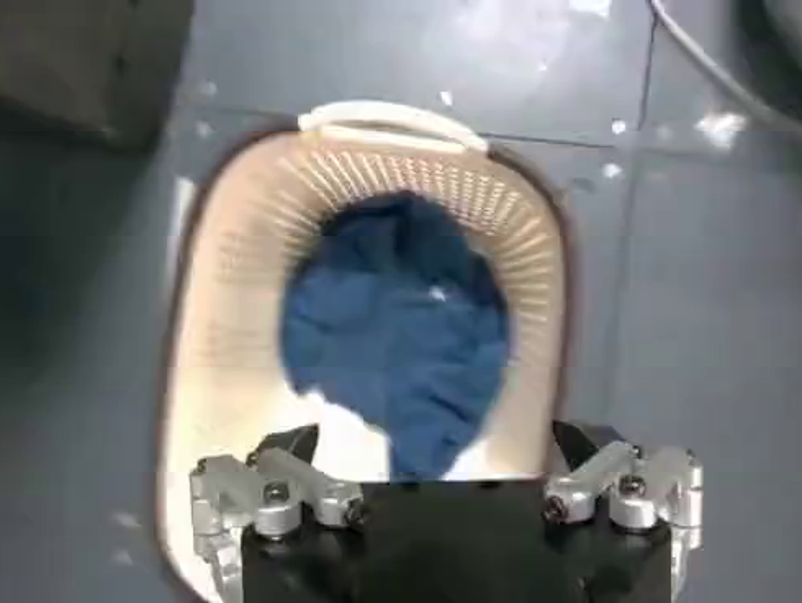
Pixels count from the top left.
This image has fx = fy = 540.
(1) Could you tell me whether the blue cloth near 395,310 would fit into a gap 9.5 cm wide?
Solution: No
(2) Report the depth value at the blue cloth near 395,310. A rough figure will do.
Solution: Around 18 in.
